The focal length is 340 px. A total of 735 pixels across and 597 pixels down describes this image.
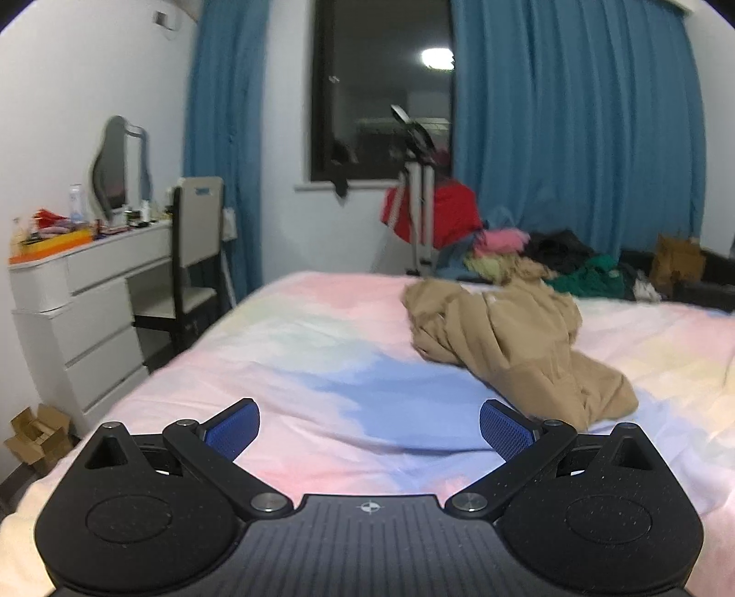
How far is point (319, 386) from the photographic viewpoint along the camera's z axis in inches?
14.95

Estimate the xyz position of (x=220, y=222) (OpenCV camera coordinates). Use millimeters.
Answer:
(-684, -446, 1425)

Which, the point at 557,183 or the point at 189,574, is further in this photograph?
the point at 557,183

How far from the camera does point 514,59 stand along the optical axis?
1225mm

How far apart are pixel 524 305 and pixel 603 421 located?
204 millimetres

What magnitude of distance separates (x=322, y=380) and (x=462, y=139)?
1467 mm

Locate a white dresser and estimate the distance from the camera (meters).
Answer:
(77,293), 0.800 meters

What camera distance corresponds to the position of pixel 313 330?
1.652 ft

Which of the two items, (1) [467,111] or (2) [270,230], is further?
(2) [270,230]

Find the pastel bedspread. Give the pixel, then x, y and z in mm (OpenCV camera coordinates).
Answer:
(321,349), at (-65, 40, 456)

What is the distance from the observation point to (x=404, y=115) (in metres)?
1.069

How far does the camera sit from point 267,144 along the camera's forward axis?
5.703 ft

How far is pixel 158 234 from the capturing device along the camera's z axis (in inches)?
44.86

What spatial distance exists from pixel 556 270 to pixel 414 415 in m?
1.216

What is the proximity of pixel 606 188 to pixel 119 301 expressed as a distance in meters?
2.287

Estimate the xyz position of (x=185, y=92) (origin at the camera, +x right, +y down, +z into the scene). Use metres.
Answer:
(-1.131, -1.395, 1.536)

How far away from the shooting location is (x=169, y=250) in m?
1.217

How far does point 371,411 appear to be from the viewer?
1.116 feet

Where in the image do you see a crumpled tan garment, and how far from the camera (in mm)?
(515, 340), 376 mm

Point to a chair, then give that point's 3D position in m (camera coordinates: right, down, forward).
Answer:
[192, 256], at (-0.726, -0.256, 1.258)

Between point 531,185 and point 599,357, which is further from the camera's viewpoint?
point 531,185
